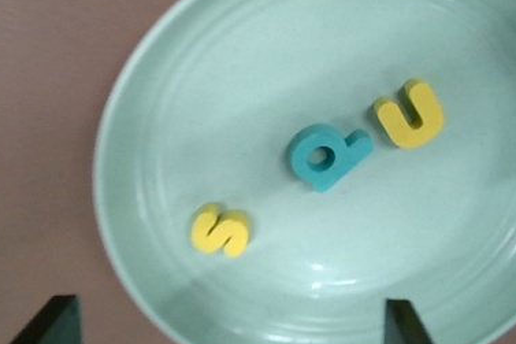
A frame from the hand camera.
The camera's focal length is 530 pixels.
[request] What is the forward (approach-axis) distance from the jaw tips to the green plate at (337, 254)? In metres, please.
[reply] 0.075 metres in the pointing direction.
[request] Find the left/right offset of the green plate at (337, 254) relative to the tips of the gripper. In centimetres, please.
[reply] 4.1 centimetres right to line up with the green plate at (337, 254).
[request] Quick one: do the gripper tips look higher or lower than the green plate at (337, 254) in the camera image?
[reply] In the camera image, the gripper tips appear lower than the green plate at (337, 254).
